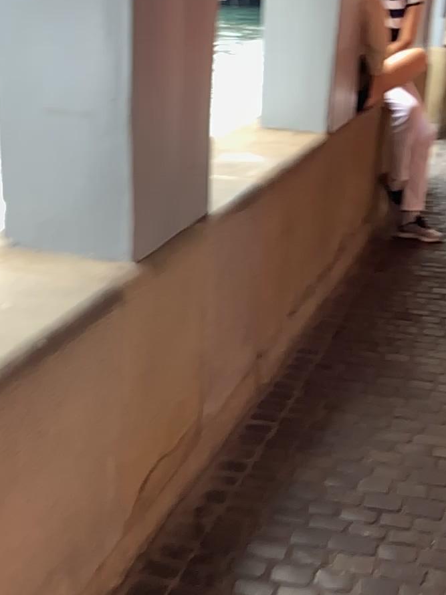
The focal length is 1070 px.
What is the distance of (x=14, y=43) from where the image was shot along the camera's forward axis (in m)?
2.26

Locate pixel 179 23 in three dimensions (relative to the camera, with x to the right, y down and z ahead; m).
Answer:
(-0.09, -0.59, 2.37)

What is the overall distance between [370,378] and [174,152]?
1.53 meters

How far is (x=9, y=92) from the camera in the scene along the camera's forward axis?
230 cm

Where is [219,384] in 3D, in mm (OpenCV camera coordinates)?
(-9, 248, 3067)

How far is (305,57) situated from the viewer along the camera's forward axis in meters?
4.20

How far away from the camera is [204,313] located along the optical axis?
2.84m

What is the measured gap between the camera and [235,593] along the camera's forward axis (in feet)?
7.73

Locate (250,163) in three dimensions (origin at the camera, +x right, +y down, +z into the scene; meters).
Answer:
(0.09, -0.44, 3.58)

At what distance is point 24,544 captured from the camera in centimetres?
186

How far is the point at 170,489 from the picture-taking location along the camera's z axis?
8.94ft

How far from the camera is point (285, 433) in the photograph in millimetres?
3243

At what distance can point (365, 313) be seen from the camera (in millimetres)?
4417
